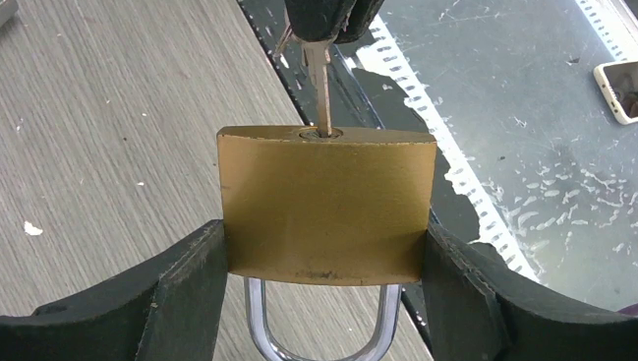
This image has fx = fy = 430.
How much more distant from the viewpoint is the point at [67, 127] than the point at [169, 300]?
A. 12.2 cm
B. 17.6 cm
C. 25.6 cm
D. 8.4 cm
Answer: B
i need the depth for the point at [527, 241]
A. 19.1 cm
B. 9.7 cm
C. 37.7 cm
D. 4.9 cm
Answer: C
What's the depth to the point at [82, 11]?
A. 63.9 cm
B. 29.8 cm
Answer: B
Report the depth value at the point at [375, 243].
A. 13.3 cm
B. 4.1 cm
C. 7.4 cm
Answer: A
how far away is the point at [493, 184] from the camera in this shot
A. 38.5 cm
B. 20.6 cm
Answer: A
